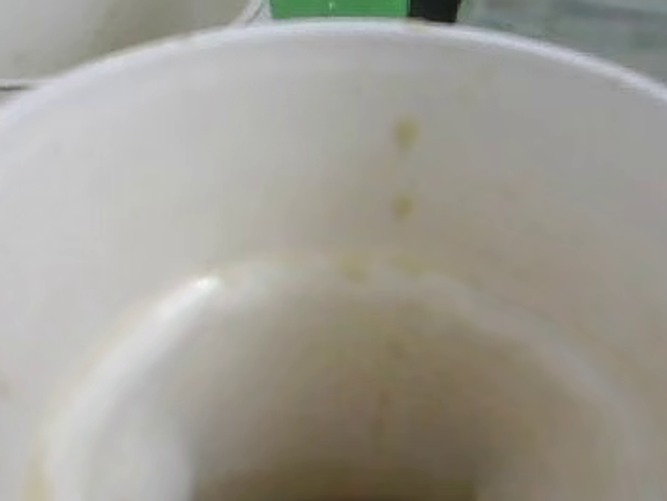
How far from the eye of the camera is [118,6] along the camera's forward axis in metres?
0.226

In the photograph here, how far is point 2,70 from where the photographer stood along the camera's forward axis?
0.219 m

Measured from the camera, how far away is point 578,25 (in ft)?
0.413

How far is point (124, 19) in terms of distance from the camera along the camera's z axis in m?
0.226

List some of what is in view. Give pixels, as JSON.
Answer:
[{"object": "yellow cup", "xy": [358, 374]}]

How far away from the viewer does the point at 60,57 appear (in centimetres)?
22.8
